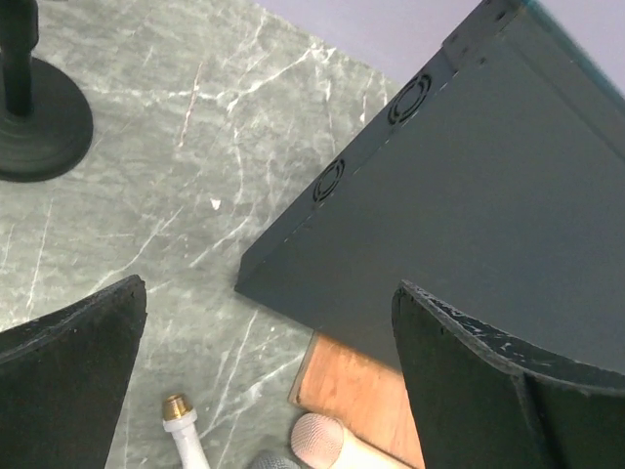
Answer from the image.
Guess how far the surface at (337,91) is from the lens. (Unit: millimeters)
550 mm.
Give me the depth of the surface at (378,140). (Unit: millimeters)
278 mm.
What is the distance between the surface at (337,91) and the surface at (159,120), measured point to point (millimeters)?
246 mm.
